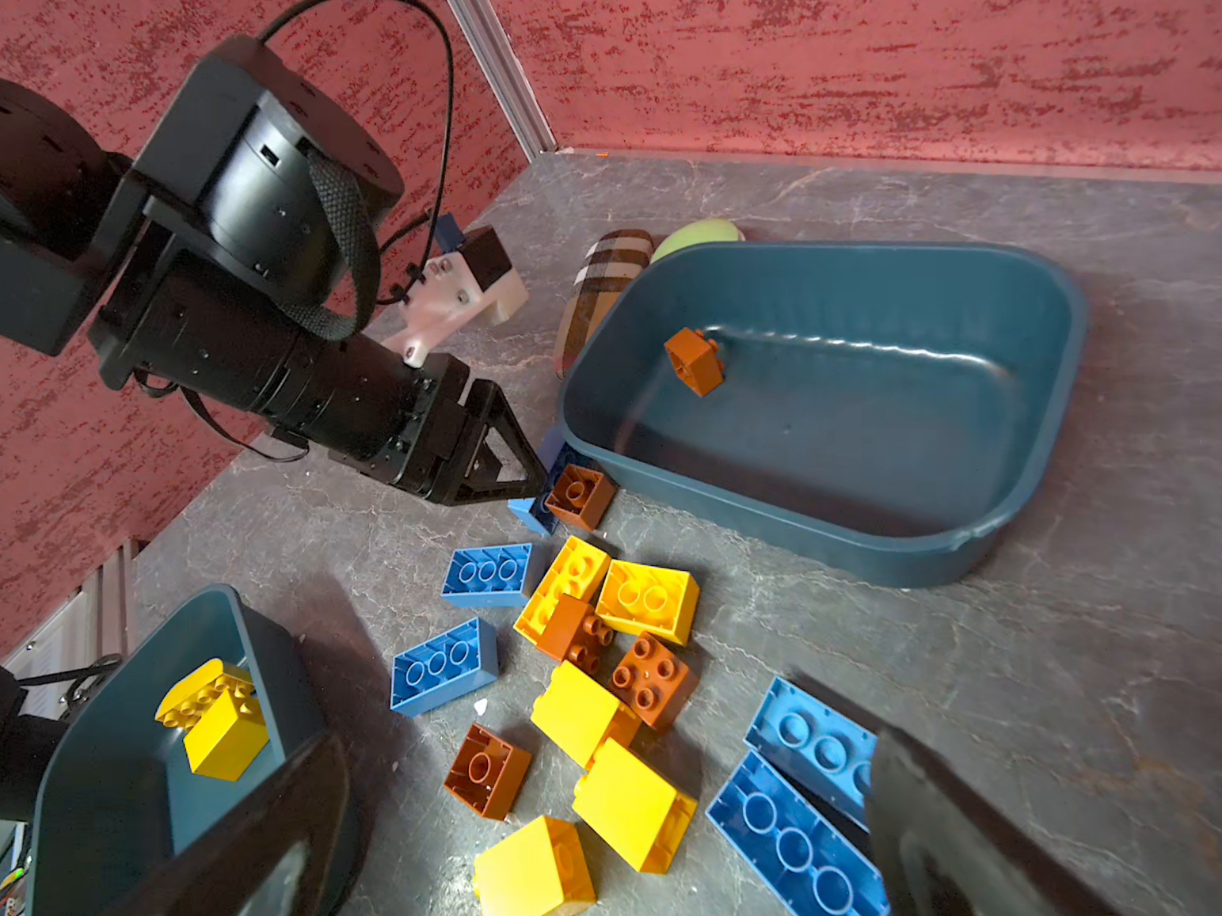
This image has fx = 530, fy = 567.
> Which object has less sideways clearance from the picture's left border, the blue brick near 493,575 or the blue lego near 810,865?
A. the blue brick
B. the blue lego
A. the blue brick
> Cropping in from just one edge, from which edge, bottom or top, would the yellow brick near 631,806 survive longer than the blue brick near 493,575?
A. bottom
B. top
B. top
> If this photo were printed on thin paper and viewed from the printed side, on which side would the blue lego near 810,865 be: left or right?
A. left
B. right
B. right
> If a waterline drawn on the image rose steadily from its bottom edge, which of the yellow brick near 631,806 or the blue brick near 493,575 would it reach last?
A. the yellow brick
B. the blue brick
B. the blue brick
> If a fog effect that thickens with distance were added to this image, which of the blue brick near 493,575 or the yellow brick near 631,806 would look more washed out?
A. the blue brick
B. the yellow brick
A. the blue brick
